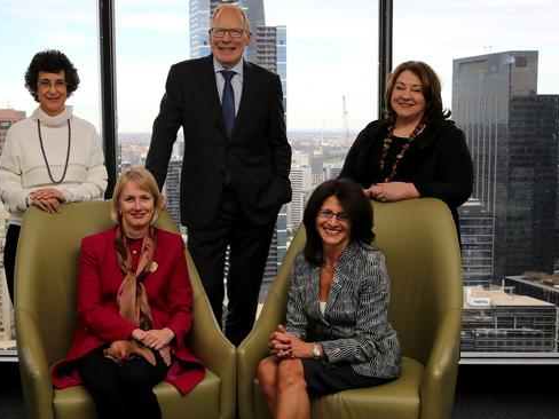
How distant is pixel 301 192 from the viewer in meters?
3.53

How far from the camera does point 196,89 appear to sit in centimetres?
294

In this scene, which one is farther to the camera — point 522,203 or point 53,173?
point 522,203

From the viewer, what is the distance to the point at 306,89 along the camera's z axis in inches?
139

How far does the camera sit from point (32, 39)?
343 centimetres

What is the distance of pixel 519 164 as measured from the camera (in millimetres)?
3566

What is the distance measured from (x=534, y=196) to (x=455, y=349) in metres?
1.56

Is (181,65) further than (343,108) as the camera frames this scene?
No

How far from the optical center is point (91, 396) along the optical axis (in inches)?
89.0

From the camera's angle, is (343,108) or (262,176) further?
(343,108)

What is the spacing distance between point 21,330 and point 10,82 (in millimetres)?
1617

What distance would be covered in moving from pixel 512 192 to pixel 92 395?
228 cm

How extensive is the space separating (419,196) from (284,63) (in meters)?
1.16

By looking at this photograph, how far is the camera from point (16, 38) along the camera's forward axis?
3.44 m

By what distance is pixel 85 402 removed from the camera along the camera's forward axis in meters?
2.24

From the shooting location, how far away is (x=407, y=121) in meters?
2.79

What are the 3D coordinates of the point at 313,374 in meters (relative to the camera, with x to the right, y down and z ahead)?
(0.11, 0.52, 2.28)

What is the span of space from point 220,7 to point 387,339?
4.69ft

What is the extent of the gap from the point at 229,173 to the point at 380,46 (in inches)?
43.2

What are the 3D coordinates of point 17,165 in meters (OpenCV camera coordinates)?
(-1.02, -0.17, 2.78)

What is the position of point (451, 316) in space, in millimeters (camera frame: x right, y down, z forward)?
(565, 351, 2391)
